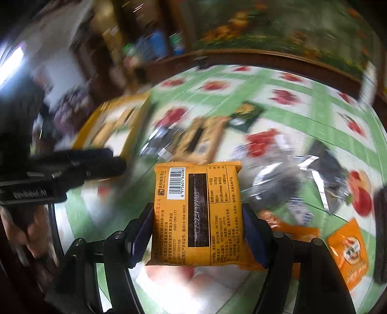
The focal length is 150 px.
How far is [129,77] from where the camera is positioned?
5.994 ft

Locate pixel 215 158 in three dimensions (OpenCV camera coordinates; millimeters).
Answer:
(26, -12, 217)

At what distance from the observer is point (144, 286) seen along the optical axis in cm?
12.1

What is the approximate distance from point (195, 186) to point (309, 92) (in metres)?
0.434

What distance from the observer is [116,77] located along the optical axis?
9.805 ft

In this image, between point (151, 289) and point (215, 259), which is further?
point (151, 289)

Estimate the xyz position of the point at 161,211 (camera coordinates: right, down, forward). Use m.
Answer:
(-0.026, 0.033, 0.103)

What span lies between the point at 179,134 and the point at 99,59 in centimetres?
403.2

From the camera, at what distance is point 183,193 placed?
0.364ft

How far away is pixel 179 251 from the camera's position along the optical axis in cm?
8.7

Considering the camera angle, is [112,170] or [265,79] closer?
[112,170]

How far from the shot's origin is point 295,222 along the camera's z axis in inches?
5.15

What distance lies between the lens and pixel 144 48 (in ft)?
4.031

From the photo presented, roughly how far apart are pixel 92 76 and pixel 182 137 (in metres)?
4.698

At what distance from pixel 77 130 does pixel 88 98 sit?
0.728 metres

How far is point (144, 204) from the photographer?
0.633 feet

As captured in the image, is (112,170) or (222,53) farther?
(222,53)
